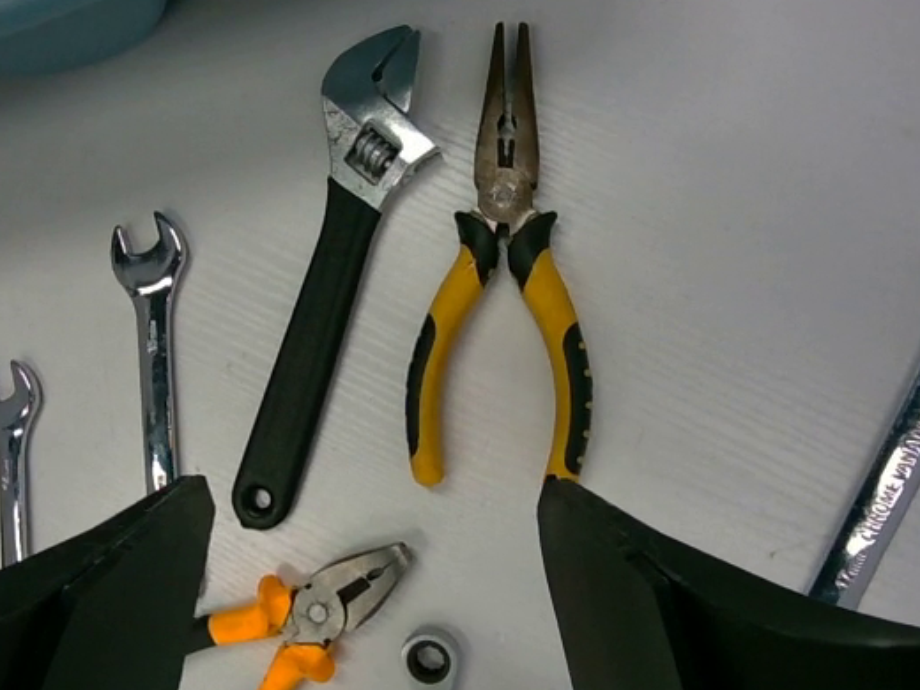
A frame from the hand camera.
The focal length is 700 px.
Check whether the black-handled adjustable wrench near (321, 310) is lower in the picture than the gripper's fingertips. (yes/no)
No.
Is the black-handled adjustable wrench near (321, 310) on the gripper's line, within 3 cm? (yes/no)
no
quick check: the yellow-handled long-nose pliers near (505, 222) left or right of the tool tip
The lateral correction needed for the yellow-handled long-nose pliers near (505, 222) is to the right.
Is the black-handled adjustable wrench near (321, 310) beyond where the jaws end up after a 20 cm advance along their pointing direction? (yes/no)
no
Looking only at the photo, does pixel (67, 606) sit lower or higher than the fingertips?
In the photo, pixel (67, 606) appears lower than the fingertips.
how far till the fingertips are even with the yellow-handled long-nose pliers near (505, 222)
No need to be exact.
The forward offset of the yellow-handled long-nose pliers near (505, 222) from the gripper's fingertips along the gripper's axis is 12 cm.
